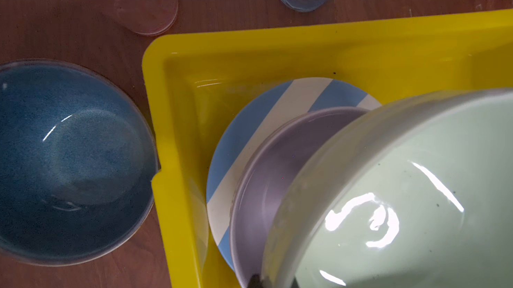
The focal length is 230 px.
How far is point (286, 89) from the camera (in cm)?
21.0
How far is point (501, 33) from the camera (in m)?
0.209
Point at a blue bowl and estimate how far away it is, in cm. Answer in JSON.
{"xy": [51, 154], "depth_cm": 22.1}
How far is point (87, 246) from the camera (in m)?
0.189
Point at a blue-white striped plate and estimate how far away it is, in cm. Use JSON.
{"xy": [298, 97], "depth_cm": 21.2}
